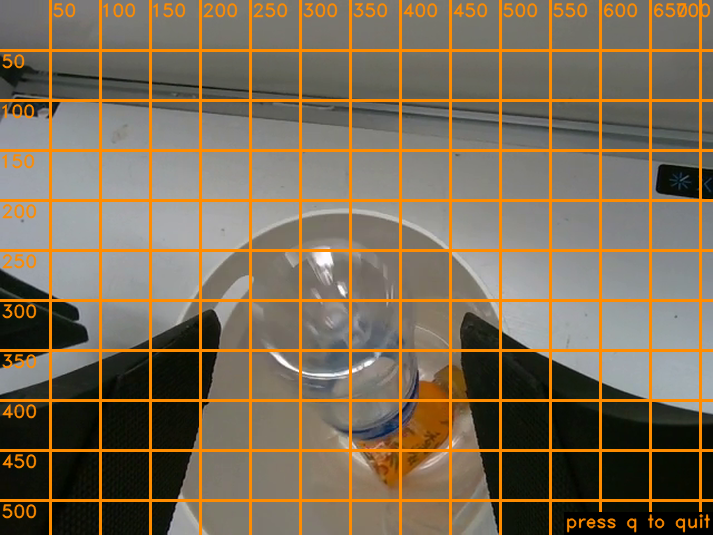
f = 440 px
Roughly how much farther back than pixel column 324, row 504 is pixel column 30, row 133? 16.4 inches.
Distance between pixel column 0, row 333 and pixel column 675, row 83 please 24.3 inches.
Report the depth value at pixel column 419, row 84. 20.4 inches.
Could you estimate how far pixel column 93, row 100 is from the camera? 27.7 inches.
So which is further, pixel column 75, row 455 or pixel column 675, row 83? Pixel column 675, row 83.
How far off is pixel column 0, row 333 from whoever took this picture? 12.5 inches.
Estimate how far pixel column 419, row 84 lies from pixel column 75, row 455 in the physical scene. 20.8 inches.
